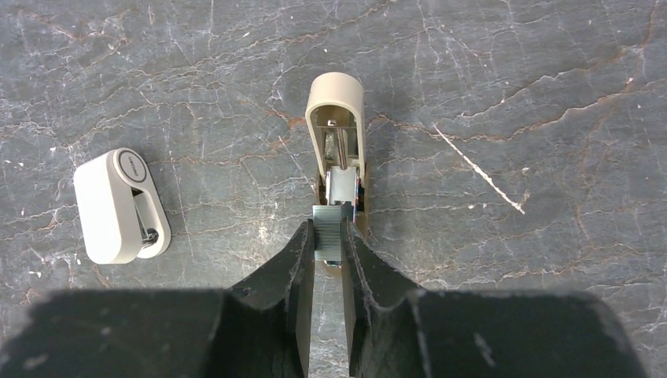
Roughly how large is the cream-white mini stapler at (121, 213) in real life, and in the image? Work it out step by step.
True size ≈ 6.2 cm
Opposite edges: (108, 152), (132, 260)
Apparent size = √((132 - 108)² + (260 - 152)²) = 111 px
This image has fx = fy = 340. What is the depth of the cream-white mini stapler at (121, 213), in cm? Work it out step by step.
Distance = focal length · true size / apparent size = 340 · 6.2 / 111 = 19.0 cm
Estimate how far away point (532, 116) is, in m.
0.182
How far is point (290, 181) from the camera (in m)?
0.201
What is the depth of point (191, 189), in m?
0.210
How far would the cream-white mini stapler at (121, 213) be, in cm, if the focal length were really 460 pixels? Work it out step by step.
Distance = focal length · true size / apparent size = 460 · 6.2 / 111 = 25.7 cm
